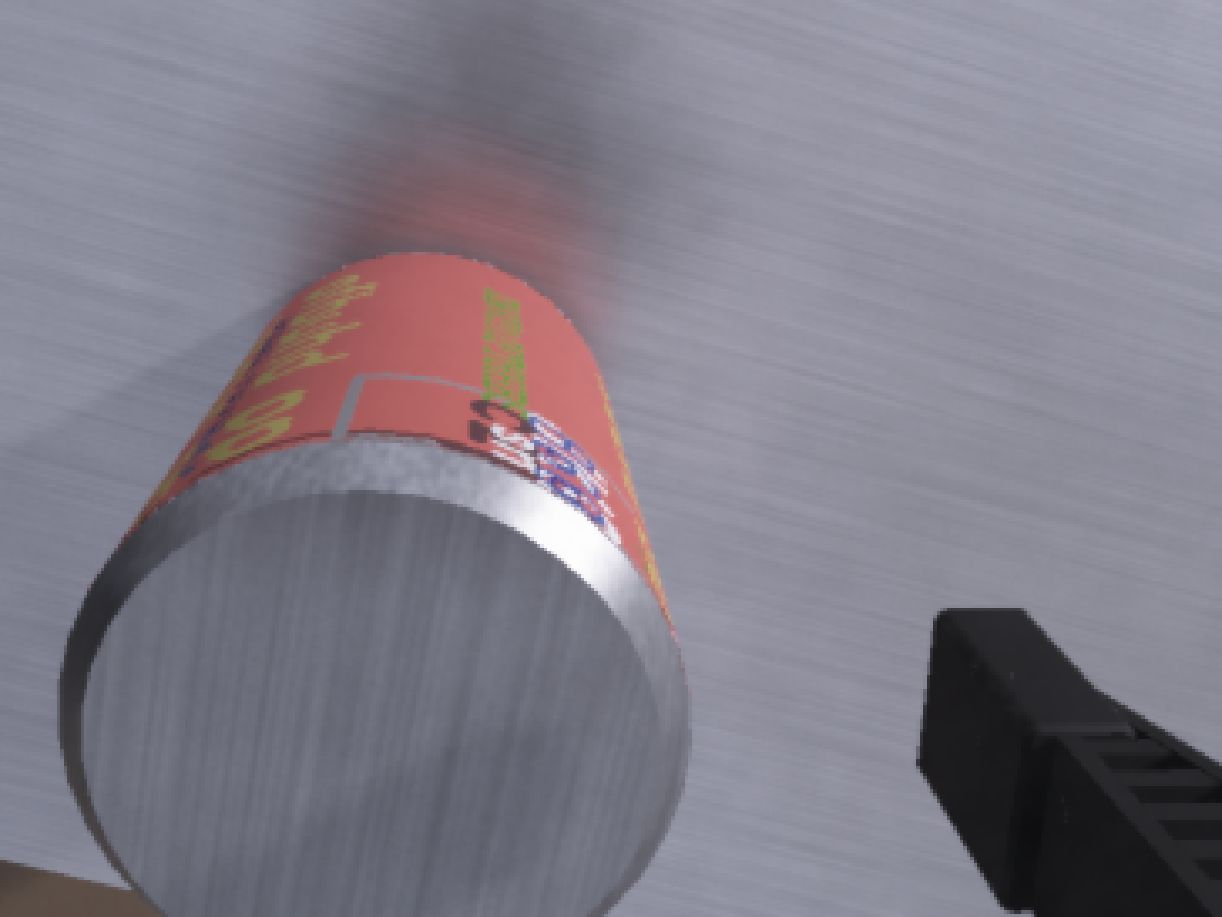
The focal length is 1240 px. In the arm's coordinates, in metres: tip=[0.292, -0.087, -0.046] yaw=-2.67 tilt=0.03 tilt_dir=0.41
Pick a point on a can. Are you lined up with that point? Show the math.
Can: at (384, 646)
Going straight down, the gripper lands at: (427, 582)
Gap right in the image ≈ -0.005 m
Gap up in the image ≈ -0.008 m
Image right, in the arm's axes = (cos(yaw), sin(yaw)) = (cos(-2.67), sin(-2.67)) = (-0.891, -0.454)
Image up, in the arm's axes = (-sin(yaw), cos(yaw)) = (0.454, -0.891)
Move = gap right * image right + gap up * image up = -0.005 * (-0.891, -0.454) + (-0.008) * (0.454, -0.891) = (0.001, 0.009) m
Goal = tip + move = (0.292, -0.087) + (0.001, 0.009) = (0.293, -0.078) m
Length of the move = sqrt(0.001^2 + 0.009^2) = 0.009 m
Lined up (within 0.02 m)? 0.009 < 0.02, so yes
